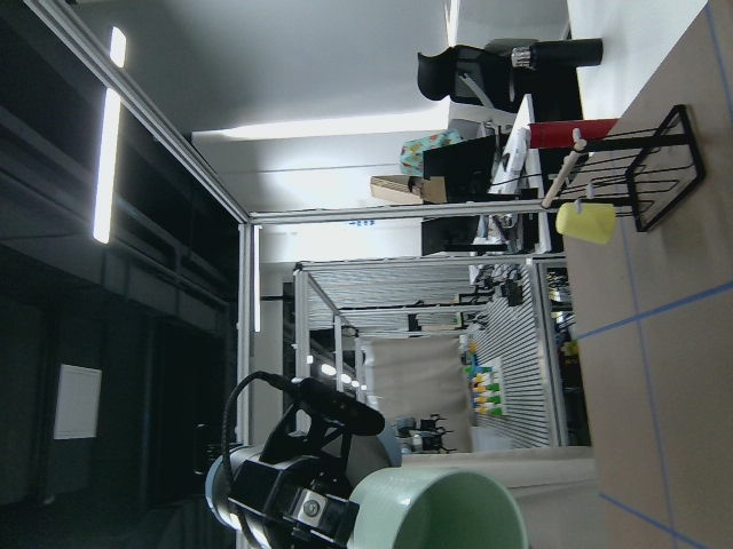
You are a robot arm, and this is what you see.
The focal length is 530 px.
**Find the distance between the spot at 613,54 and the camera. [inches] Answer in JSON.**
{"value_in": 52.3}

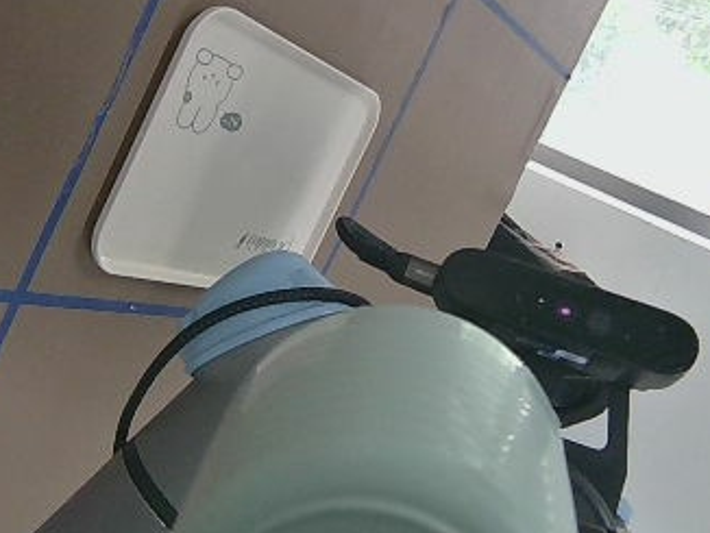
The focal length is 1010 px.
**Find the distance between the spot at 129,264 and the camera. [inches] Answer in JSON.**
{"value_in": 31.2}

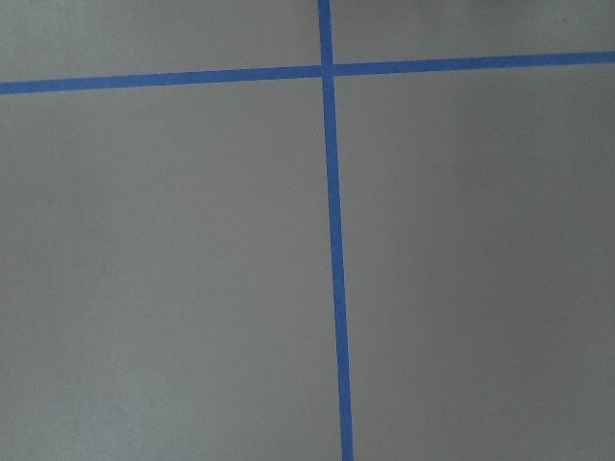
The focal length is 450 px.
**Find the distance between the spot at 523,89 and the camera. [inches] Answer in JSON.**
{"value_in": 15.1}

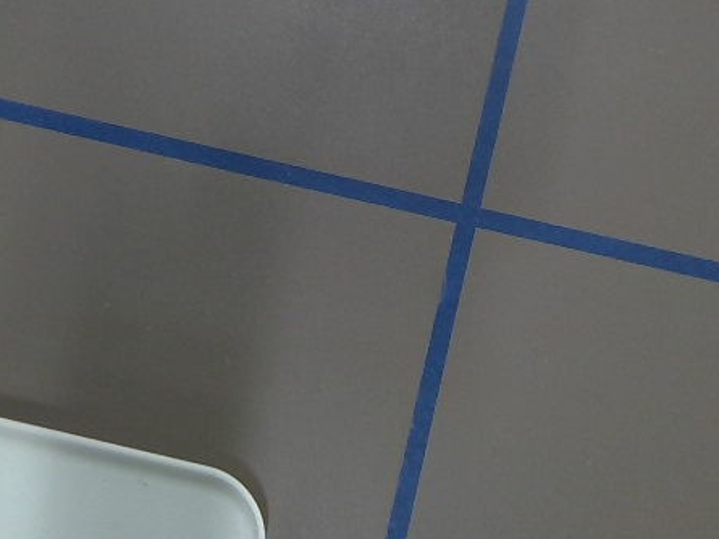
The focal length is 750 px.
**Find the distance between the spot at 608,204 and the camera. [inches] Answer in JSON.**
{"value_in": 15.3}

